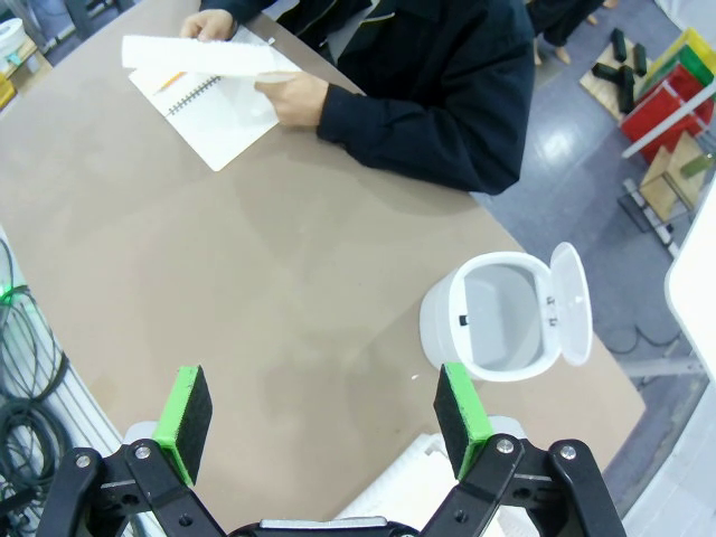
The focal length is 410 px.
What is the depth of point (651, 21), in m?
1.997
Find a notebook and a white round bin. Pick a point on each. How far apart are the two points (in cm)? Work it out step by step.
Notebook: pixel (215, 111), depth: about 56.2 cm
White round bin: pixel (503, 316), depth: about 52.1 cm
Difference in the image plane: about 51.4 cm
Depth difference = 56.2 - 52.1 = 4.1 cm
Straight-line distance = sqrt(difference in the image plane^2 + depth difference^2) = sqrt(51.4^2 + 4.1^2) = 51.6 cm
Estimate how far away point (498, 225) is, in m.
0.556
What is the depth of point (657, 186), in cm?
143.8
